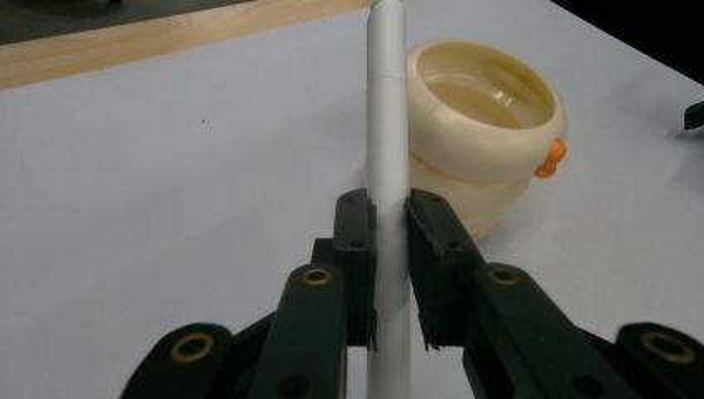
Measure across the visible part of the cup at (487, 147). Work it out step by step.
Real size ≈ 11.3 cm
Edge pixels: (485, 46), (490, 228)
Apparent size = sqrt((490 - 485)^2 + (228 - 46)^2) = 182 px
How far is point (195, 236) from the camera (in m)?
0.22
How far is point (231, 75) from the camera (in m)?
0.32
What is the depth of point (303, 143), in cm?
28.2
